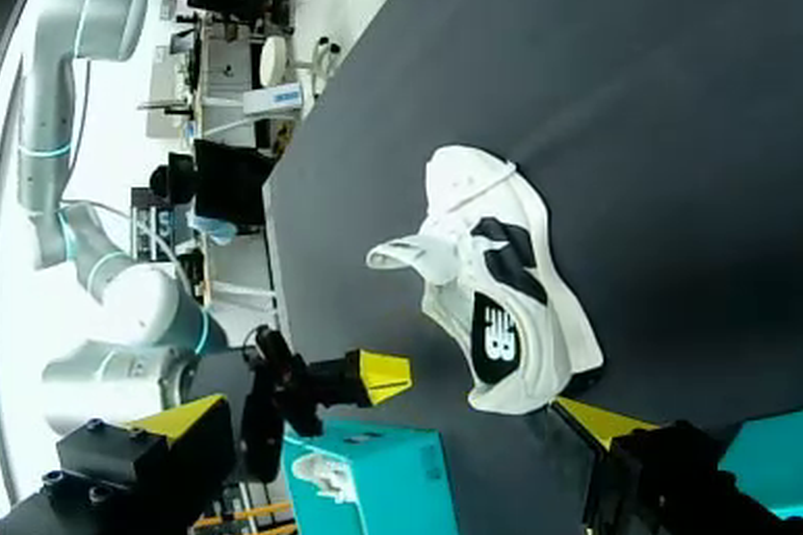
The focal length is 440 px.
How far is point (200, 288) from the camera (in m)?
2.692
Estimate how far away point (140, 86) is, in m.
3.308
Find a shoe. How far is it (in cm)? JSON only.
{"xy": [498, 292], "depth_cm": 35.4}
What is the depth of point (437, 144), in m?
0.552
